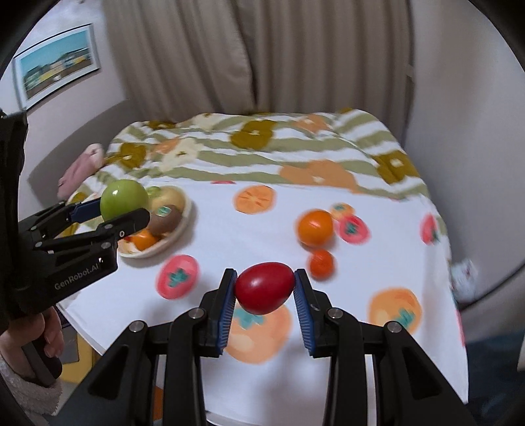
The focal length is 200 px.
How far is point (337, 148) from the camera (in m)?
0.75
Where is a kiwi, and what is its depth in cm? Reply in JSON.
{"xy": [166, 220], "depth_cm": 29.5}
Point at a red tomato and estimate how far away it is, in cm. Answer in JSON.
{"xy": [264, 287], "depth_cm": 10.2}
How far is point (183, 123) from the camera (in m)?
1.33
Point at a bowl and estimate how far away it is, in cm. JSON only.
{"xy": [184, 218], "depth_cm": 34.0}
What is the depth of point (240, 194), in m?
0.41
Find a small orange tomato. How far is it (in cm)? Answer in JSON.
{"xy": [322, 262], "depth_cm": 25.6}
